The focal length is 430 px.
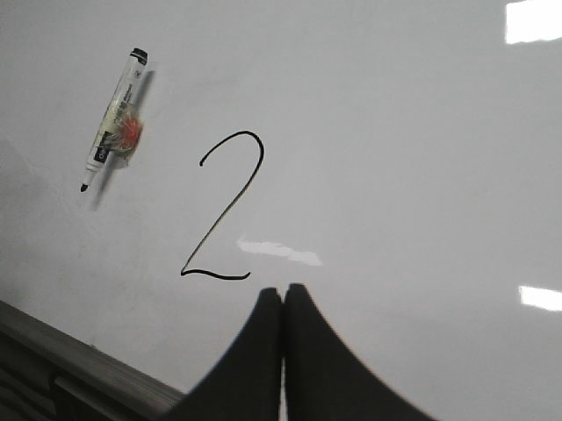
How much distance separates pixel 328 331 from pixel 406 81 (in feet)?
0.713

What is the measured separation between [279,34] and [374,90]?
0.101m

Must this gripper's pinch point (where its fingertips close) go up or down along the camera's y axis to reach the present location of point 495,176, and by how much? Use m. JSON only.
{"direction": "up", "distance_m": 0.045}

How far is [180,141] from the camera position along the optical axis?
370mm

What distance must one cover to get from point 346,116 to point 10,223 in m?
0.422

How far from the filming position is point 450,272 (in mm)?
229

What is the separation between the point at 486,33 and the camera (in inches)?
9.81

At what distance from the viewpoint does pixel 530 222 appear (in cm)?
21.6

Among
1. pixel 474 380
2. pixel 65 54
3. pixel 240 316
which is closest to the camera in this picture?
pixel 474 380

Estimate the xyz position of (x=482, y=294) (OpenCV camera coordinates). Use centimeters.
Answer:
(10.0, 4.7, 21.9)

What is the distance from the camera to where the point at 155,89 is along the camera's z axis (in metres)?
0.405

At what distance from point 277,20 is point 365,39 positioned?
83mm

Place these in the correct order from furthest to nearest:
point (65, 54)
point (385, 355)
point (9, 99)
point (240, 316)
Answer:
point (9, 99), point (65, 54), point (240, 316), point (385, 355)

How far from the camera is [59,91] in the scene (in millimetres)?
504

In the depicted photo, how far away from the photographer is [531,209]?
0.711 ft

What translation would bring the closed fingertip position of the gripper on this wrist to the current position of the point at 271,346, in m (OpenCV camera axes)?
(-0.003, -0.004, -0.035)

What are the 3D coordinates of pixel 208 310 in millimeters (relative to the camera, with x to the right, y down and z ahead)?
(-55, 79, 311)

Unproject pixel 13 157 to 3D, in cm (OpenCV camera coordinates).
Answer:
(-33.0, -5.4, 52.9)

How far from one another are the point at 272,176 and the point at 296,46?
10.1cm

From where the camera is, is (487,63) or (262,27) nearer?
(487,63)

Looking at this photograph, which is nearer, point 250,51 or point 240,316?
point 240,316

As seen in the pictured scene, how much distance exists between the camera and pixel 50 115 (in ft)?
1.650

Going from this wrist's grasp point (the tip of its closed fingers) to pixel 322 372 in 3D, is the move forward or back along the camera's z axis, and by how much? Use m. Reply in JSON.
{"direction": "back", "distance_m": 0.044}

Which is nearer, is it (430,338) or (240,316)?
(430,338)

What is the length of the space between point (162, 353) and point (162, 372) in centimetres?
1.3

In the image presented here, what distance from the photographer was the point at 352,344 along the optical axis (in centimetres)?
24.9

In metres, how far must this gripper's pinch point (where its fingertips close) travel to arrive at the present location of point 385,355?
0.143
